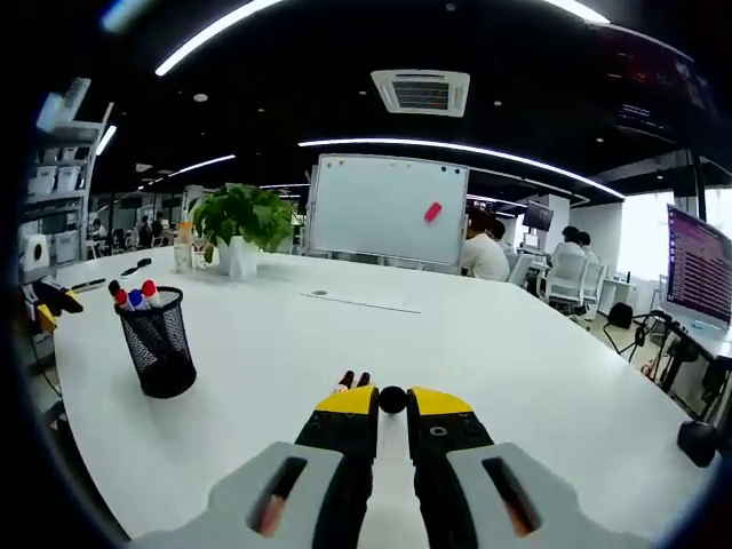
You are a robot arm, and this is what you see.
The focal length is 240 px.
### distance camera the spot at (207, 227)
Seen from the camera, the spot at (207, 227) lies at a depth of 593mm.

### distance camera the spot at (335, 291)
Seen from the camera, the spot at (335, 291) lies at a depth of 635mm.

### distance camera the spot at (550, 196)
Seen from the camera, the spot at (550, 196) lies at a depth of 4790mm.

